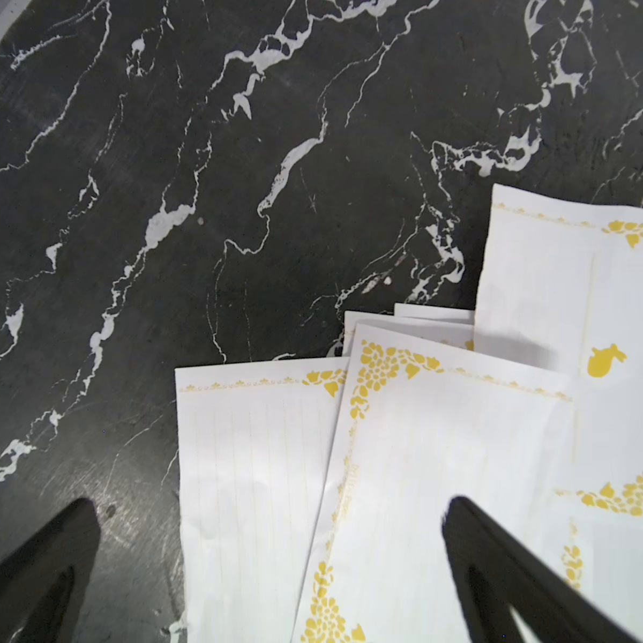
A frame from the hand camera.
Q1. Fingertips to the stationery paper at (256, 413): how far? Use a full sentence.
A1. The stationery paper at (256, 413) is located 0.076 m from the end effector's fingertips.

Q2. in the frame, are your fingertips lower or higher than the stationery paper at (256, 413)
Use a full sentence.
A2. The fingertips are lower in the frame.

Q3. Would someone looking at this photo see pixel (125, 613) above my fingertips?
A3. No.

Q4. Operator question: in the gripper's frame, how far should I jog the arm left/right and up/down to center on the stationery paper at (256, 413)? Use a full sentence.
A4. To center the stationery paper at (256, 413) on the tool axis, the gripper moves 0.007 m to the left and 0.029 m down.

